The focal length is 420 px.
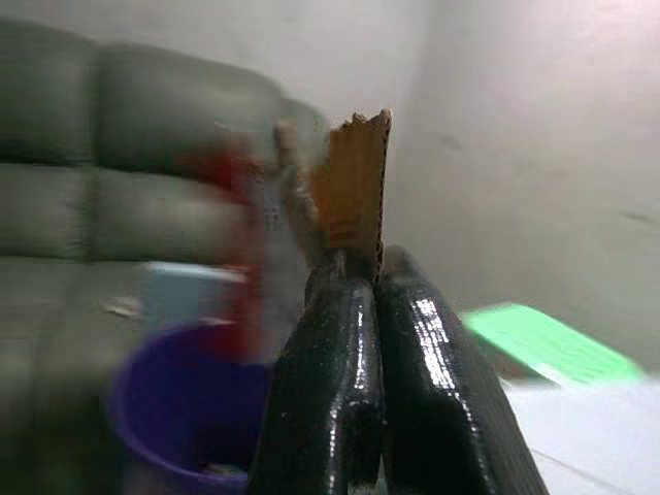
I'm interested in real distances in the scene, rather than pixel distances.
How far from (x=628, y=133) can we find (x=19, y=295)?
132.4 centimetres

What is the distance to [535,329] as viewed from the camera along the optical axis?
2.689 feet

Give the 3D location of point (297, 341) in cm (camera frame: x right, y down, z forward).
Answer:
(-0.5, 1.5, 6.4)

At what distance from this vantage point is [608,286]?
0.889m

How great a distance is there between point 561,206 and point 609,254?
0.157 metres

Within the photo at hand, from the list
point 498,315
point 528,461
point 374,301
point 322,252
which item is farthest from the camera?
point 498,315

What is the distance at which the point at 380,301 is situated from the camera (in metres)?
0.075

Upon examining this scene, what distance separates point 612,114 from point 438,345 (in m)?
1.075

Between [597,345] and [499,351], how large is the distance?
0.225m

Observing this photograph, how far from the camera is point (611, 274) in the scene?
88.6cm

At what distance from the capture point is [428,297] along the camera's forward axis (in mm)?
72

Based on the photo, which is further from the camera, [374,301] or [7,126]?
[7,126]

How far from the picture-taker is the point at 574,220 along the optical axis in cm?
95.8

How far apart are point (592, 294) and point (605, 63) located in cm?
51.4

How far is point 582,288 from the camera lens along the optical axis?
0.933 m

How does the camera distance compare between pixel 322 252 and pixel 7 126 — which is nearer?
pixel 322 252

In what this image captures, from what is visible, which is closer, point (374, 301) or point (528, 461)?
point (528, 461)

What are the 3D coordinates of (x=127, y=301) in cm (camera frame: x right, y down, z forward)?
(-43.7, 12.2, 89.6)

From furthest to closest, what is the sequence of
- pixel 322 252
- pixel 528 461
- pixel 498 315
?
pixel 498 315 > pixel 322 252 > pixel 528 461

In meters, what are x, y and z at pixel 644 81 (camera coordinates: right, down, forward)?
(0.646, -0.336, 0.854)

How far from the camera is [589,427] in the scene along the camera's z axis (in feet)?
0.990

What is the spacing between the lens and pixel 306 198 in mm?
119

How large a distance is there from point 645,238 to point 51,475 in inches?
49.71
